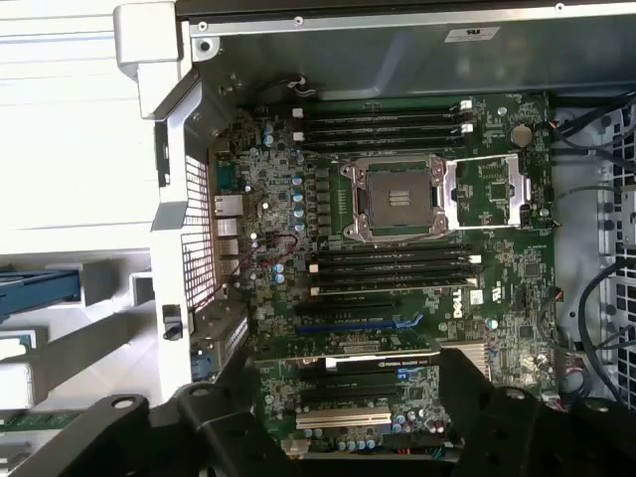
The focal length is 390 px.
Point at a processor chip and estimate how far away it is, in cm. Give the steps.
Pixel: (400, 198)
Edge pixels: (368, 200), (431, 197)
Apparent size = √((431 - 368)² + (200 - 197)²) = 63 px
Physical size ≈ 5.8 cm
Depth = focal length × physical size / apparent size = 390 × 5.8 / 63 = 35.9 cm
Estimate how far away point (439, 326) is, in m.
0.36
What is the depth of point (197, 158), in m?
0.29
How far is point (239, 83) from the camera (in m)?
0.29
